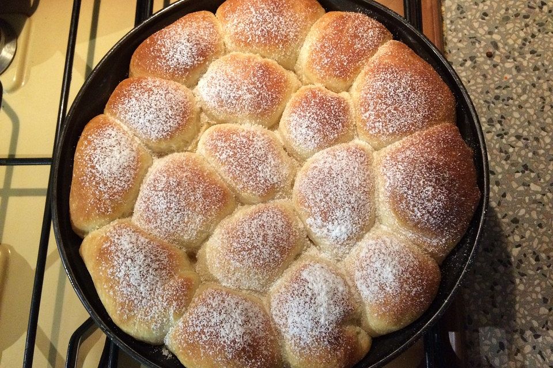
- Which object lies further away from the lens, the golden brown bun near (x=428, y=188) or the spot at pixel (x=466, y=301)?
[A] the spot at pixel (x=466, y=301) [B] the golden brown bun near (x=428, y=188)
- A
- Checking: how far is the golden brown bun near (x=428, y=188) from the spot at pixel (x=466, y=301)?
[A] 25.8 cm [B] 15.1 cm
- B
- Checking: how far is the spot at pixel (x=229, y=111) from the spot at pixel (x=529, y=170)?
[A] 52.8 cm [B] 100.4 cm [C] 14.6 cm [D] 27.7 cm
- D
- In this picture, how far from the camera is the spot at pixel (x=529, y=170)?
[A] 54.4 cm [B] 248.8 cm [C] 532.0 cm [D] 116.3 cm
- A
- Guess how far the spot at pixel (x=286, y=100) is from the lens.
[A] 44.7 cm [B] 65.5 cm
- A
